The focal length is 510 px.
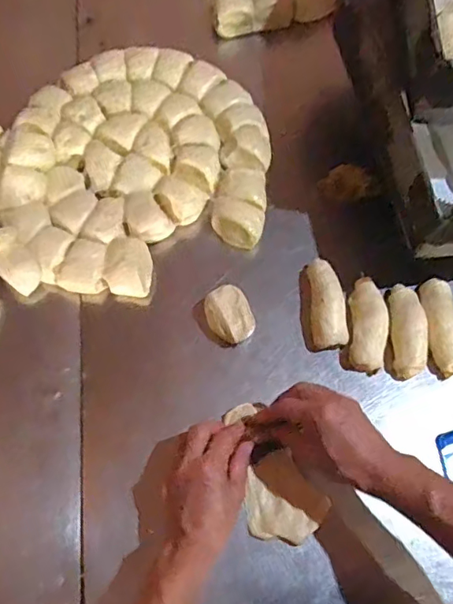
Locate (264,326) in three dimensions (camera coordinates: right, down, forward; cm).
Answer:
(4.1, 3.7, 59.1)

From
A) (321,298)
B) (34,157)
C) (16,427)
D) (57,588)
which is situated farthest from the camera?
(34,157)

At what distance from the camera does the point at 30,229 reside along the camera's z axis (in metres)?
0.603

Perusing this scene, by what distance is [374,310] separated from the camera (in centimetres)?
57.6

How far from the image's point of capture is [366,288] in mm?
600

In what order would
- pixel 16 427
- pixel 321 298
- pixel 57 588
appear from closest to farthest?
pixel 57 588
pixel 16 427
pixel 321 298

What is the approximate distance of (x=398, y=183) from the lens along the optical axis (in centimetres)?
60.0

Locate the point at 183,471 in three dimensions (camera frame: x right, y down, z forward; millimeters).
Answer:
(-39, 154, 426)

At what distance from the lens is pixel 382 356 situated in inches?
22.12

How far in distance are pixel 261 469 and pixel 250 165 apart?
0.369m

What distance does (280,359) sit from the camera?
1.861 feet

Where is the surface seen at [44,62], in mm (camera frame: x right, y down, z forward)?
(-262, -320, 799)

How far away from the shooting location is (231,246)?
630 mm

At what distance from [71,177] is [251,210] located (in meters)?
0.224

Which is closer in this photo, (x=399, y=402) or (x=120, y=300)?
(x=399, y=402)

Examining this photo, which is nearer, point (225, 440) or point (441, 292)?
point (225, 440)

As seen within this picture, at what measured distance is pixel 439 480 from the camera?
421 millimetres

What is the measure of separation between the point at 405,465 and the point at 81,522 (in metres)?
0.322

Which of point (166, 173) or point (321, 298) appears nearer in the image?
point (321, 298)

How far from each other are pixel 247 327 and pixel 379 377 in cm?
15.4

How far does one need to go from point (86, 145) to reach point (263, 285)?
0.283 m

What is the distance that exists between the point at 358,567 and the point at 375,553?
2.6 cm

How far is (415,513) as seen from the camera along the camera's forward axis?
0.400 meters
